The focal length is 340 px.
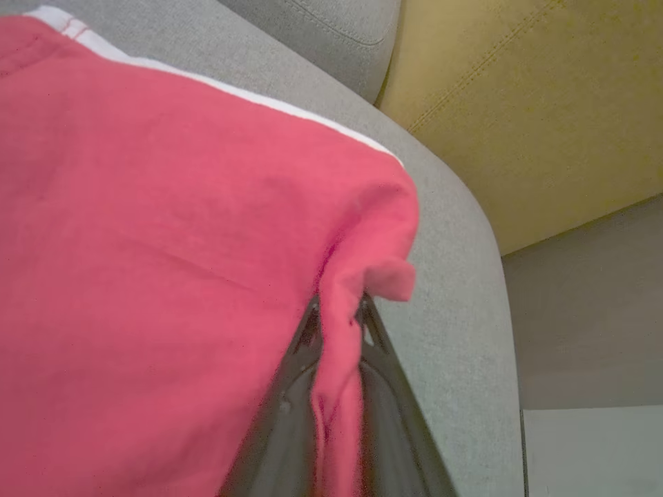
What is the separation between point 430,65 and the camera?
369mm

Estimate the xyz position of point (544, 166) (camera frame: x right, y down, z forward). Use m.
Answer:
(0.230, -0.088, 0.368)

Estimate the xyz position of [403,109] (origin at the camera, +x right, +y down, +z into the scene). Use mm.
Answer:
(81, -156, 395)

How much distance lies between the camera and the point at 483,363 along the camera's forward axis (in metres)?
0.23

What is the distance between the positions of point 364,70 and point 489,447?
381mm

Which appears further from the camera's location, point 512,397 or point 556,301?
point 556,301

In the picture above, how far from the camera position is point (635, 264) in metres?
0.40

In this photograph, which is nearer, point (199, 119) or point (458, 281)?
point (199, 119)

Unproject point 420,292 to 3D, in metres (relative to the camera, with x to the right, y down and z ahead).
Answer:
(0.057, 0.028, 0.215)

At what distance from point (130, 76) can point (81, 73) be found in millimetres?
20

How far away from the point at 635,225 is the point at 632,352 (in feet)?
0.52

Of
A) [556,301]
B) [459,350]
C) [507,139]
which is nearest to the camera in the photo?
[459,350]

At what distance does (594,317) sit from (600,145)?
0.22 m

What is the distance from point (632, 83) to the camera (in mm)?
285

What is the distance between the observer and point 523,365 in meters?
0.47

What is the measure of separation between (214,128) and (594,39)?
0.30 metres

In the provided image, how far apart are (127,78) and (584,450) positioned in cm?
79.8

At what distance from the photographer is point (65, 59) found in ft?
0.48

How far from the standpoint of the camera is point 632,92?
11.46 inches

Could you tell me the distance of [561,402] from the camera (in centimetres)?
55.2

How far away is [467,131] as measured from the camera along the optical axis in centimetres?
35.9

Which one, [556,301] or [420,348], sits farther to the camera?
[556,301]

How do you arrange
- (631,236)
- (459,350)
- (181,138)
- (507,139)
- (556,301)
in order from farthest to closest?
(556,301)
(631,236)
(507,139)
(459,350)
(181,138)
